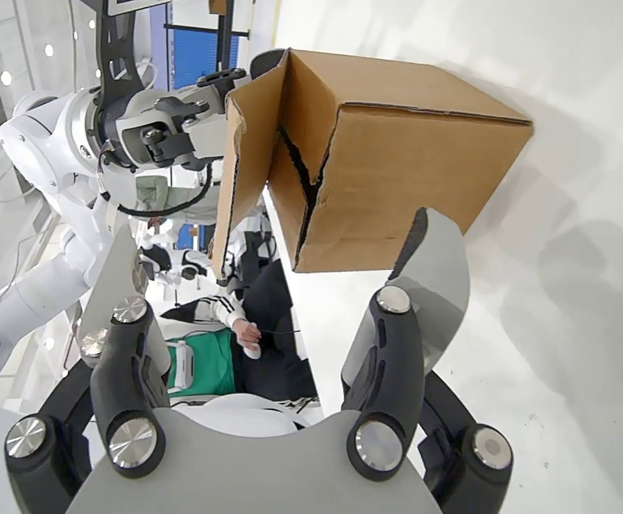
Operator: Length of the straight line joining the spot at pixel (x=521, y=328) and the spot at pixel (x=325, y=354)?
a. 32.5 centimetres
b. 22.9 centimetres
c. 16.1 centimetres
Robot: b.
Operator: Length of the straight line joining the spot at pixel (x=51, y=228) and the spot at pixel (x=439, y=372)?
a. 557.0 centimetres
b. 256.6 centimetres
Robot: a.
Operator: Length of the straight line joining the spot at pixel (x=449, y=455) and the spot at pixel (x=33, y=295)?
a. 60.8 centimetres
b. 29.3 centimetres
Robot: a.
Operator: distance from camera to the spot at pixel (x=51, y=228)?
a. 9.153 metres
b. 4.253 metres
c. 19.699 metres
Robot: b.
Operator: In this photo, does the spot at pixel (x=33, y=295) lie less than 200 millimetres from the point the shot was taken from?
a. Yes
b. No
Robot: b.
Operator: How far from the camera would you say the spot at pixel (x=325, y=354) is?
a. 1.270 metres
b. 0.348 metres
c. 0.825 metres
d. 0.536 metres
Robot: b.
